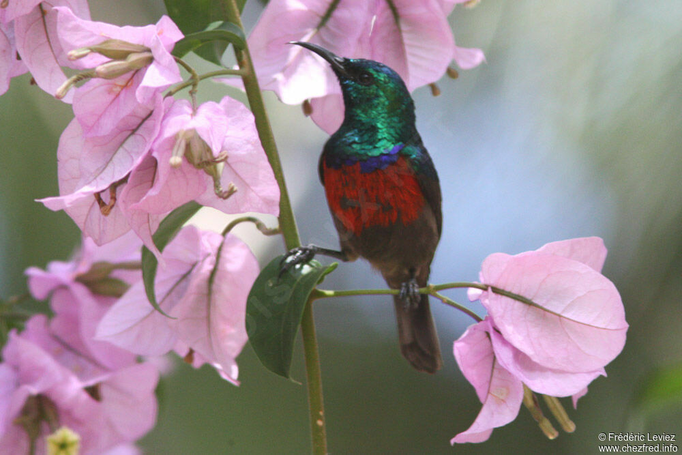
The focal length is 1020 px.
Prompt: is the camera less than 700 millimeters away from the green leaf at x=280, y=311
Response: Yes.

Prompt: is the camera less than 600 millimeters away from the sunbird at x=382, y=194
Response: Yes.

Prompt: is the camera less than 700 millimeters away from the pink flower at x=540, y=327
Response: Yes.

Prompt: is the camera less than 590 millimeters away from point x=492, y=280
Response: Yes.

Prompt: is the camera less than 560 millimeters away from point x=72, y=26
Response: Yes.

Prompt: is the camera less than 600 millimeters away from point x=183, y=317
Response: Yes.

